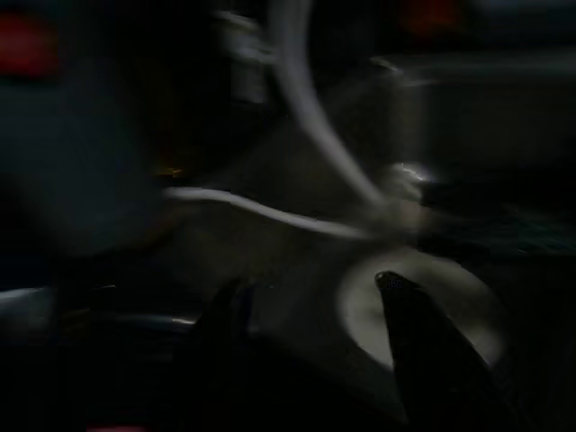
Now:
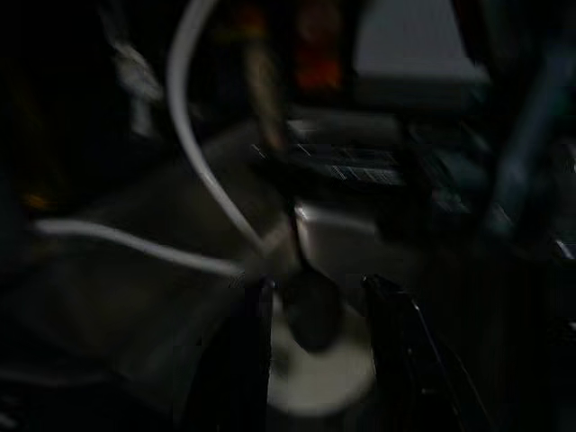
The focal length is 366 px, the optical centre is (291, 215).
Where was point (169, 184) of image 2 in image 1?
[281, 150]
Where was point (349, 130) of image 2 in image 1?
[470, 79]
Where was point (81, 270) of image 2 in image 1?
[209, 232]
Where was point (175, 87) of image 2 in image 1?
[288, 50]
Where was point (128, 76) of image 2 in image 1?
[240, 46]
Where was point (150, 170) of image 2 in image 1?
[264, 136]
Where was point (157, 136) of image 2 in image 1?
[267, 102]
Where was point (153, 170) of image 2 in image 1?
[266, 136]
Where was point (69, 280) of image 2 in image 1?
[200, 241]
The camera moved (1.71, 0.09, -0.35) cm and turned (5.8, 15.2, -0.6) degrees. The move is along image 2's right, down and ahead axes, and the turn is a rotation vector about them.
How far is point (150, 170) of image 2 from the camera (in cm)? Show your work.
Match in image 1: (264, 136)
Lens distortion: small
Corrected for the turn = (264, 136) rotated by (-5.8, -15.2, 0.6) degrees = (164, 170)
Parallax in x = 164 − 150 = 14 px
Pixels from centre = 164 − 291 = -127 px
Depth = (focal length × move right − pixels from centre × move ahead) ÷ parallax = (366 × 1.71 − (-127) × (-0.35)) ÷ 14 = (625.86 − 44.45) ÷ 14 = 581.41 ÷ 14 = 41.5 cm
